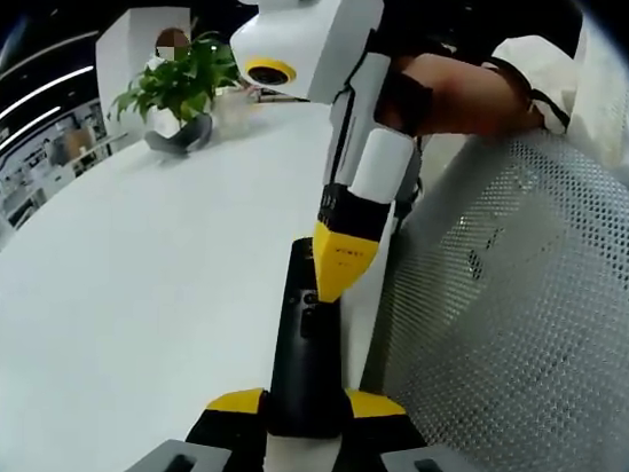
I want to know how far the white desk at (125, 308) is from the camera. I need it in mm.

156 millimetres

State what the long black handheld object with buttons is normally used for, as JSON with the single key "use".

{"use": "controlling an electronic device from a distance"}

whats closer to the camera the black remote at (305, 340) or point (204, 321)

the black remote at (305, 340)

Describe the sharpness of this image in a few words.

Rather soft and slightly blurry

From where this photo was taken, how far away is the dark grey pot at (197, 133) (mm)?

522 millimetres

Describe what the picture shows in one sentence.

A yellow-tipped gripper reaches toward a black remote held by another yellow-tipped gripper over a white table, with a leafy green plant in the background.

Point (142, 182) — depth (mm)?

387 millimetres

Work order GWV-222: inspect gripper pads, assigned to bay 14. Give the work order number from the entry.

GWV-222

